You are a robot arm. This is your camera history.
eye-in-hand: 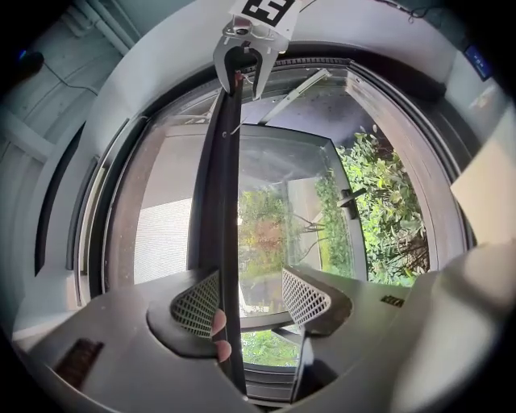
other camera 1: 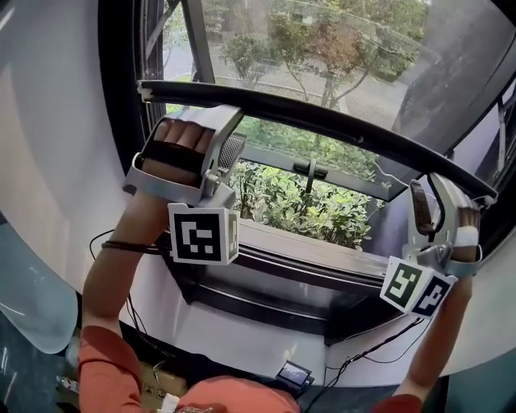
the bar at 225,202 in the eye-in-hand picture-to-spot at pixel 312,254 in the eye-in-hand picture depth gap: 26.3 centimetres
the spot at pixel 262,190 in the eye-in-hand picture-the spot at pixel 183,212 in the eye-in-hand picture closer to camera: the spot at pixel 183,212 in the eye-in-hand picture
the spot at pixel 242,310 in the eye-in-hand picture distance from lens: 26.8 centimetres
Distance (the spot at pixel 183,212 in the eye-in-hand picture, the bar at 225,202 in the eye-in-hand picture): 30.4 centimetres
